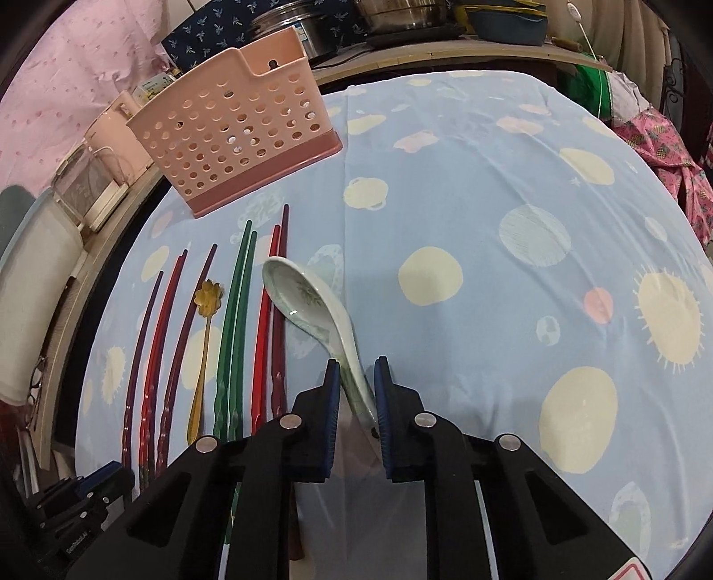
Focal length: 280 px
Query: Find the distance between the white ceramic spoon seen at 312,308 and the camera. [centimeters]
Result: Somewhere near 14 cm.
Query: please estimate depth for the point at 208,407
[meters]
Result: The camera is 0.14 m from the point at 208,407.
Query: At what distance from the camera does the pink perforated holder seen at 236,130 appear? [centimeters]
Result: The camera is 20 cm from the pink perforated holder seen at 236,130.
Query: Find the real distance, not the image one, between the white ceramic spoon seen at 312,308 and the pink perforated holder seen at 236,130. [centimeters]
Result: Close to 19 cm.
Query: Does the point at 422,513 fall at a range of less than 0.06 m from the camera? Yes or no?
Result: No.
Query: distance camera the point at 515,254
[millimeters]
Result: Around 131 mm.
